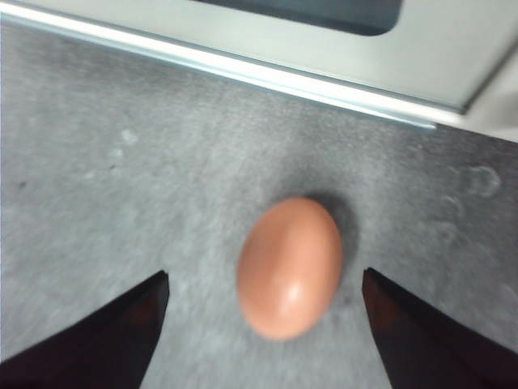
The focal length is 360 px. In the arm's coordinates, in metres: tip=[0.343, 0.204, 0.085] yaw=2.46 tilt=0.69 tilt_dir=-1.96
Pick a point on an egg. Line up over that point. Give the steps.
Egg: at (290, 267)
Going straight down, the gripper lands at: (280, 283)
Offset right in the image ≈ 0.004 m
Offset up in the image ≈ 0.006 m
Image right, in the arm's axes = (cos(yaw), sin(yaw)) = (cos(2.46), sin(2.46)) = (-0.777, 0.630)
Image up, in the arm's axes = (-sin(yaw), cos(yaw)) = (-0.630, -0.777)
Move = offset right × image right + offset up × image up = 0.004 × (-0.777, 0.630) + 0.006 × (-0.630, -0.777) = (-0.007, -0.002) m
Target = tip + move = (0.343, 0.204) + (-0.007, -0.002) = (0.336, 0.202) m
Distance to move = √((-0.007)² + (-0.002)²) = 0.007 m
Already lined up (within 0.02 m)? 0.007 < 0.02, so yes
